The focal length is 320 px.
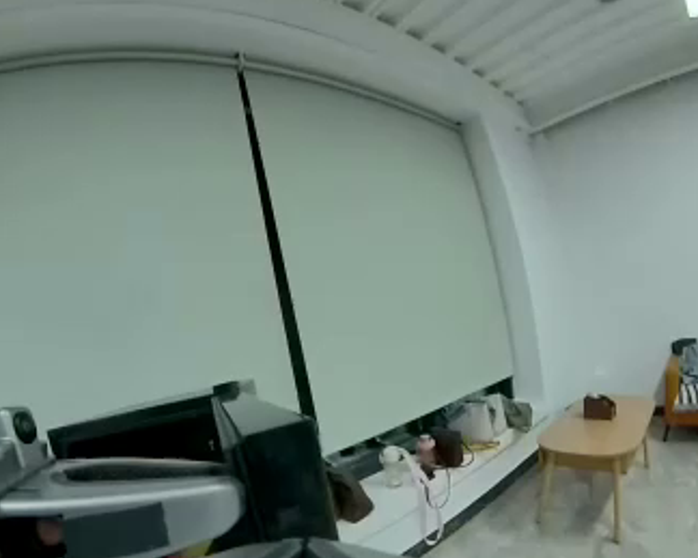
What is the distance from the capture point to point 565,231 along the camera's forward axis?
3.024 meters

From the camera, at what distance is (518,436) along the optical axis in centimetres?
183.0

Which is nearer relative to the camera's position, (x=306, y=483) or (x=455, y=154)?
(x=306, y=483)

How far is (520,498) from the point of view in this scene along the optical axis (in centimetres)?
158.5

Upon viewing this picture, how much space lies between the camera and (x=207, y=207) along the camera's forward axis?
1312mm

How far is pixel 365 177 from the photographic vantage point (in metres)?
1.891

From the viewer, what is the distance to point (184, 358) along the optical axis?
1076 mm

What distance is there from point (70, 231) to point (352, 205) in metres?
1.286

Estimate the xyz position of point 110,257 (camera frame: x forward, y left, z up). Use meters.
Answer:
(1.027, 0.845, 0.127)

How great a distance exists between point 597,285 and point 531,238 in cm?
95.9

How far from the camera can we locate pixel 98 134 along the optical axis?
1123 millimetres

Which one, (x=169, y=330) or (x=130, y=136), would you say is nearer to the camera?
(x=169, y=330)

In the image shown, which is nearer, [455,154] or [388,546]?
[388,546]

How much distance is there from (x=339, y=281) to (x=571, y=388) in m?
2.387

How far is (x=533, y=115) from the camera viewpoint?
10.185 ft

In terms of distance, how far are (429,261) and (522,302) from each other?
90.9 cm

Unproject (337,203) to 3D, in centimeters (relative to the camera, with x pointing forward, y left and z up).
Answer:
(170.6, 5.6, 38.3)

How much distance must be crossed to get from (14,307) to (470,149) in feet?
9.860

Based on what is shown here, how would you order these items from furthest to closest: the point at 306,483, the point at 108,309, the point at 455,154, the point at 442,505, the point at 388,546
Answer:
1. the point at 455,154
2. the point at 442,505
3. the point at 388,546
4. the point at 108,309
5. the point at 306,483

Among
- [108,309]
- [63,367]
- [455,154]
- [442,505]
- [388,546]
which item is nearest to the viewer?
[63,367]

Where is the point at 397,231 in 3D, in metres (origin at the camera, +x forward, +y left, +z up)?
(1.919, -0.274, 0.271)

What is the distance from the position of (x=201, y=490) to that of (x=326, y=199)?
64.62 inches

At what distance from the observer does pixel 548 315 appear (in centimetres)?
244.8
